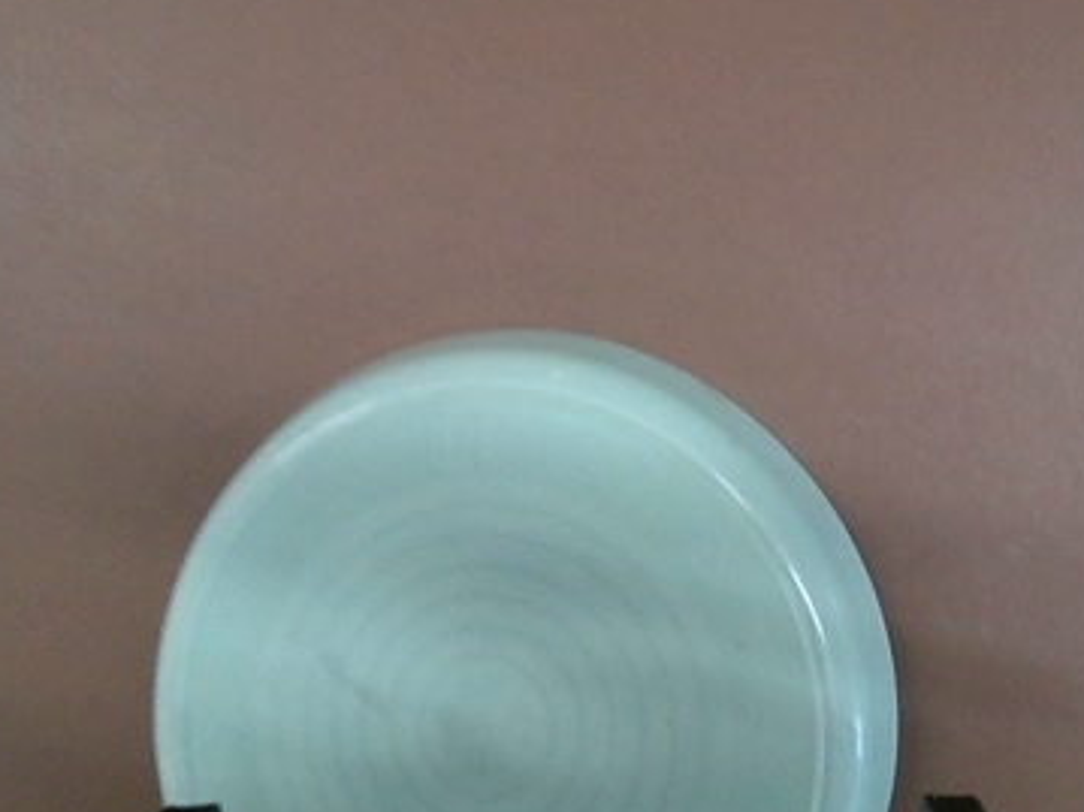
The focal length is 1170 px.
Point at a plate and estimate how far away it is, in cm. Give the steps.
Position in the image: (526, 695)
Opposite edges: (158, 710), (895, 710)
Size in the image = 895 - 158 = 737 px
Actual size ~ 17.3 cm
Distance = focal length * actual size / size in the image = 1170 * 17.3 / 737 = 27.5 cm
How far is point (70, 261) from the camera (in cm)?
31.0
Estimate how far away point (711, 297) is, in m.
0.279
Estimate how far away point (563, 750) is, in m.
0.262
